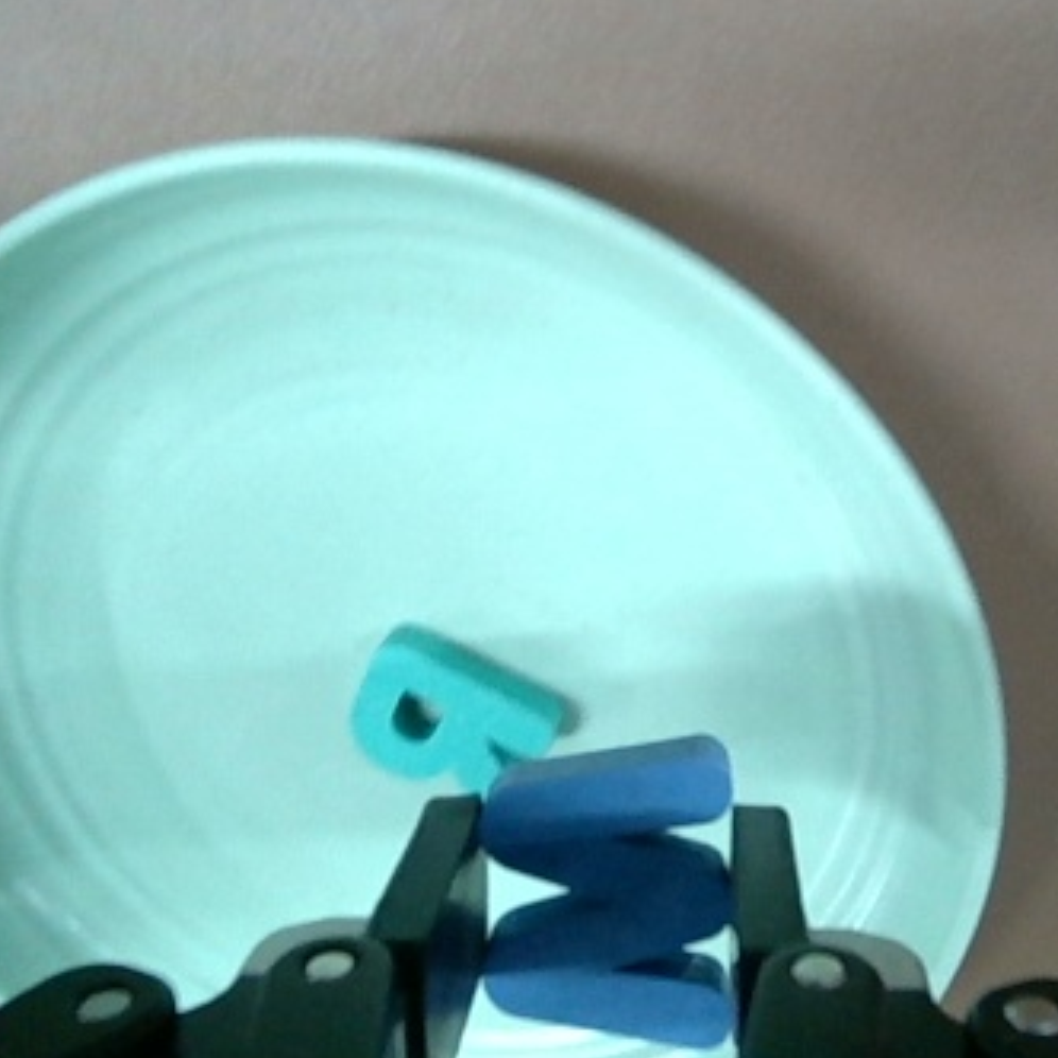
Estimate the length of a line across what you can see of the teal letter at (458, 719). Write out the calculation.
Physical size ≈ 2.4 cm
Edges: (429, 780), (490, 657)
Size in pixels = √((490 − 429)² + (780 − 657)²) = 137 px
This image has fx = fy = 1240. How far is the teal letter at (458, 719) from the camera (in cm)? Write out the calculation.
Distance from the camera = focal length × physical size / size in pixels = 1240 × 2.4 / 137 = 21.7 cm
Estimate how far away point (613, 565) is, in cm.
20.6
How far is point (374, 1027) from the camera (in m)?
0.107
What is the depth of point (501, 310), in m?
0.194
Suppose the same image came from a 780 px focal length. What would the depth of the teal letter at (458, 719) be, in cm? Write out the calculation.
Distance from the camera = focal length × physical size / size in pixels = 780 × 2.4 / 137 = 13.7 cm
